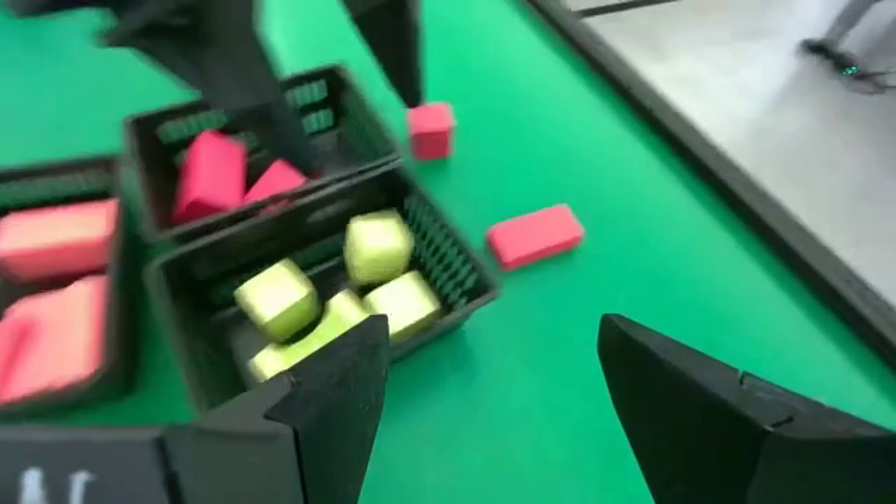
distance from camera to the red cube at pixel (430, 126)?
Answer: 33.9 centimeters
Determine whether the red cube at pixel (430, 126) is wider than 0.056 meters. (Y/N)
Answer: N
